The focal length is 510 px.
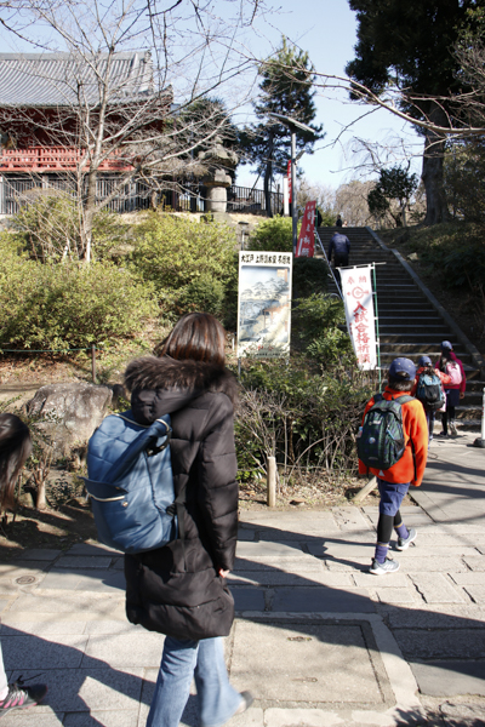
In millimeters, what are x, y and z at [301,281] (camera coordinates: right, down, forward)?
(1489, -2073, 12820)

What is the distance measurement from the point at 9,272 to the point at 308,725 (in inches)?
355

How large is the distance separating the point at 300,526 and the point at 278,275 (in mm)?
4129

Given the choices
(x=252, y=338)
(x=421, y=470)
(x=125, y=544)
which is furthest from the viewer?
(x=252, y=338)

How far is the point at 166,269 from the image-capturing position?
11.9 metres

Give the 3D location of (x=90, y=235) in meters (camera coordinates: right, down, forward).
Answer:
(-3.36, -2.82, 11.17)

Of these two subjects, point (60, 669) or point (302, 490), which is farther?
point (302, 490)

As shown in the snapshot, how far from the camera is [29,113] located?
793 inches

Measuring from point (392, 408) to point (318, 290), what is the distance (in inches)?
358

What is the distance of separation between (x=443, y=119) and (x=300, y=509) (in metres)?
17.7

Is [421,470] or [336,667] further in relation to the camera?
[421,470]

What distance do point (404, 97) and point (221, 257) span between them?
7.58 metres

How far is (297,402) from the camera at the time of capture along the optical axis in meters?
5.51

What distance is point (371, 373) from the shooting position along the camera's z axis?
794 centimetres

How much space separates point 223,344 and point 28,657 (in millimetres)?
1999

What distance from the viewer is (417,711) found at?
2.29 metres

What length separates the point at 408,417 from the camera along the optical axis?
354cm

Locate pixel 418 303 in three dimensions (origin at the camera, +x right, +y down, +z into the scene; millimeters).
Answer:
(4337, -1475, 12445)

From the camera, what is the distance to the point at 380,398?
12.1 feet

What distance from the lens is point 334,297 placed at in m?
11.9

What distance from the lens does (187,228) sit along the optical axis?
12.8 meters

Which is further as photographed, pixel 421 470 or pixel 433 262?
pixel 433 262

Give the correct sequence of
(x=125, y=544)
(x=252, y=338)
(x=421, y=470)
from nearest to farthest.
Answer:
(x=125, y=544)
(x=421, y=470)
(x=252, y=338)
